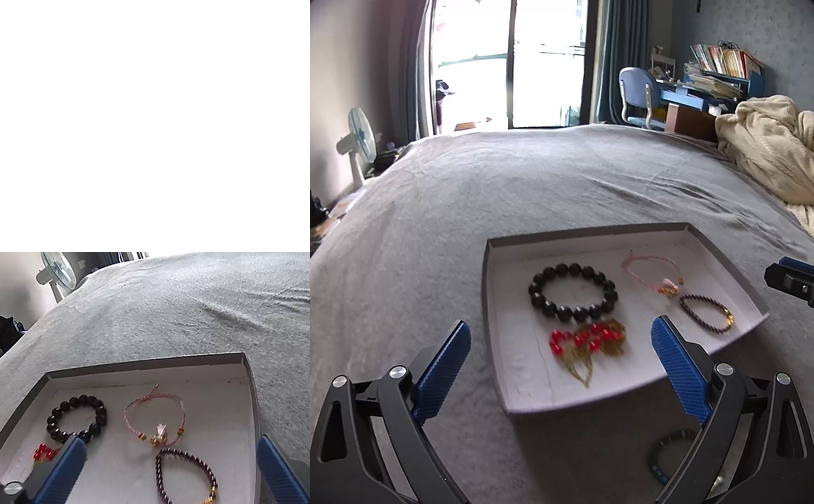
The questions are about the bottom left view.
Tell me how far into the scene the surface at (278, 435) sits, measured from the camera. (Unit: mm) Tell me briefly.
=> The surface at (278, 435) has a depth from the camera of 196 millimetres.
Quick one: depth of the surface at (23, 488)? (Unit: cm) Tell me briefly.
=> The distance from the camera to the surface at (23, 488) is 7 centimetres.
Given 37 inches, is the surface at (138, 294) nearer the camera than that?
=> Yep.
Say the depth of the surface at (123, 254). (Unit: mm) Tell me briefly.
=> The range from the camera to the surface at (123, 254) is 2309 millimetres.
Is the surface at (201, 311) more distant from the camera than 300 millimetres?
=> Yep.
